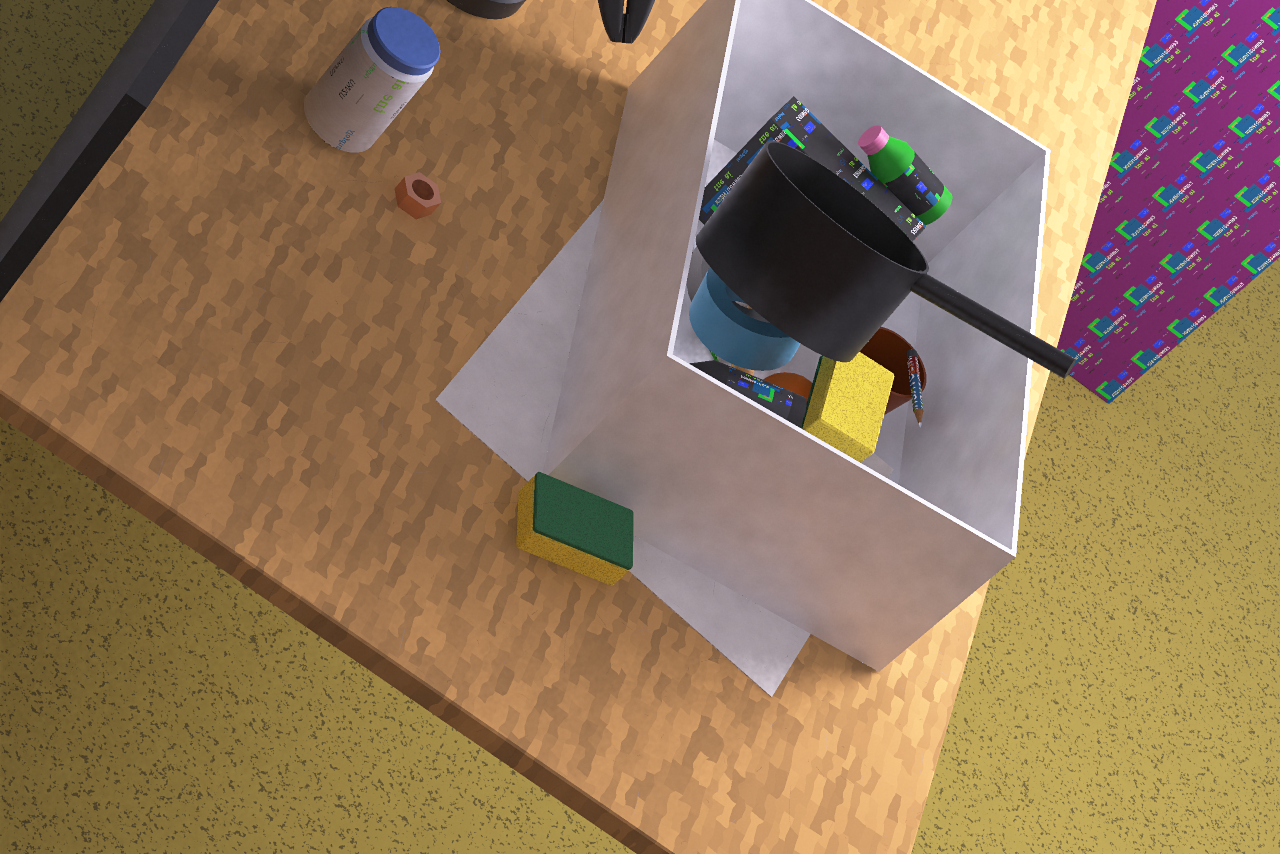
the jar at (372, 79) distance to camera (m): 3.30
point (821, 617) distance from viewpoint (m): 3.35
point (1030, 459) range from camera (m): 5.33
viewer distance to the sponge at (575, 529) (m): 3.21
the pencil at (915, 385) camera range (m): 3.54
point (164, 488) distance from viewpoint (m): 3.01
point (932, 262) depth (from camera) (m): 3.80
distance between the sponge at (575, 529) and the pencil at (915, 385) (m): 0.49
